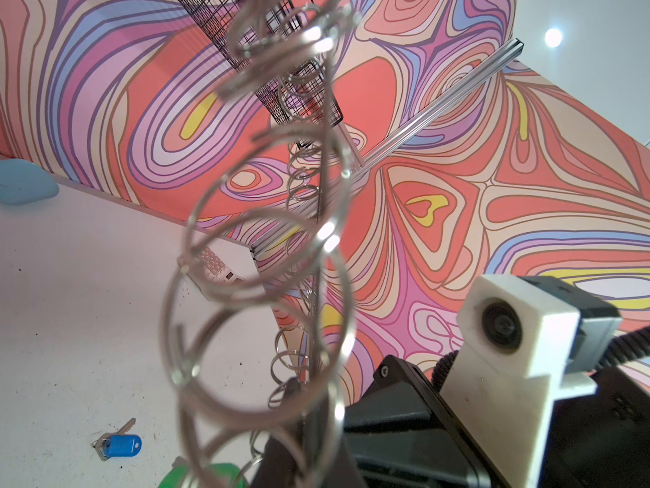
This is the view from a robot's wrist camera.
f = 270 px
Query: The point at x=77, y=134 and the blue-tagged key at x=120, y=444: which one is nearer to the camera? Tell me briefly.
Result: The blue-tagged key at x=120, y=444 is in front.
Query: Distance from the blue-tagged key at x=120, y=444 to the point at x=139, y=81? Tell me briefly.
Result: approx 502 mm
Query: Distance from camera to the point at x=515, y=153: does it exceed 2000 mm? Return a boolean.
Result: False
